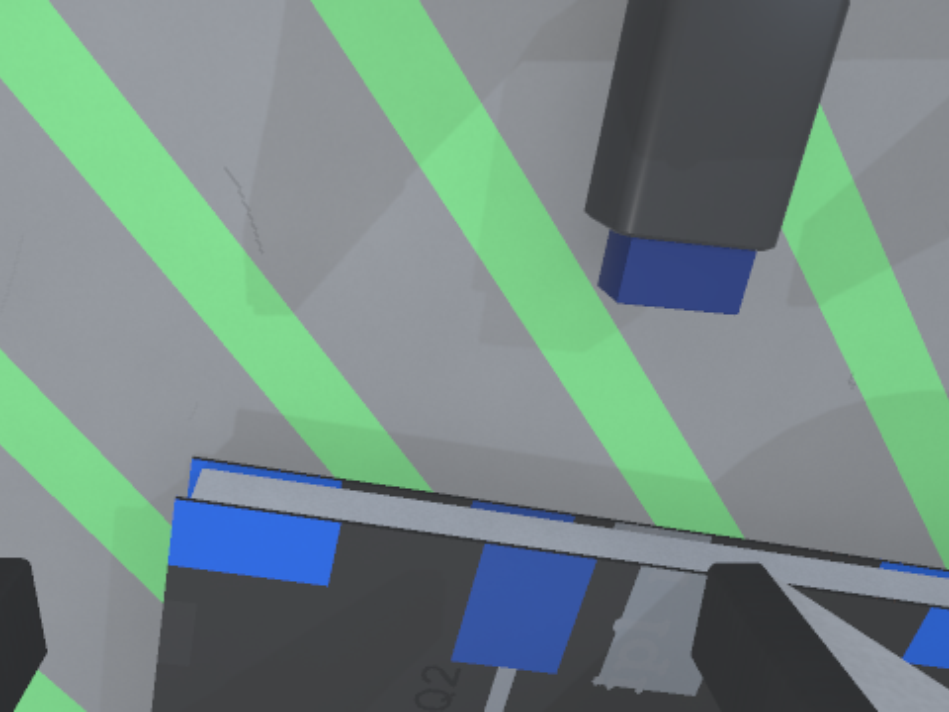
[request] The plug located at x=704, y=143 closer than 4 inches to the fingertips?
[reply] yes
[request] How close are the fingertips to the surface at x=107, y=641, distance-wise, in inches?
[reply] roughly 3.1 inches
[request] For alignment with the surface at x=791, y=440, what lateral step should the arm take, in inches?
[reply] right 3.0 inches
